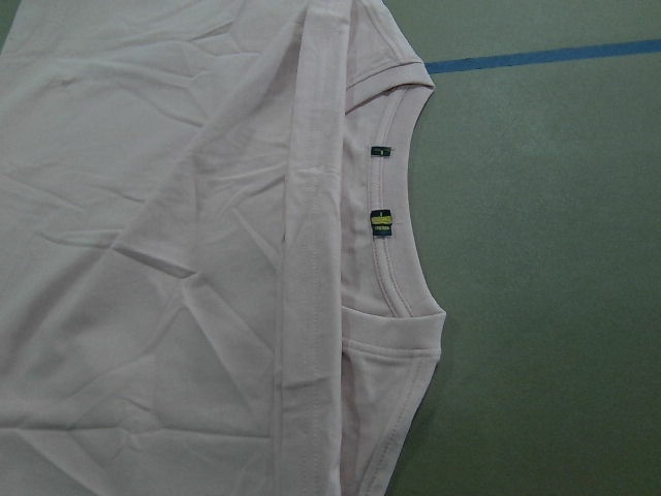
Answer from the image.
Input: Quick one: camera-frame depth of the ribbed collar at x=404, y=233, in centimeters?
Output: about 27.6 cm
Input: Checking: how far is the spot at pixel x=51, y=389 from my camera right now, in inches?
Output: about 10.7 in
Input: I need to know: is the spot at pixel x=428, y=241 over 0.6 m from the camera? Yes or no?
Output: no
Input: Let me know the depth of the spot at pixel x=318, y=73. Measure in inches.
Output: about 12.8 in
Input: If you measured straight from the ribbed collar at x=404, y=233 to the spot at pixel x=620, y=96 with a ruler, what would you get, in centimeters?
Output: about 15.8 cm
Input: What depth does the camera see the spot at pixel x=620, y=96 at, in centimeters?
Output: about 28.9 cm
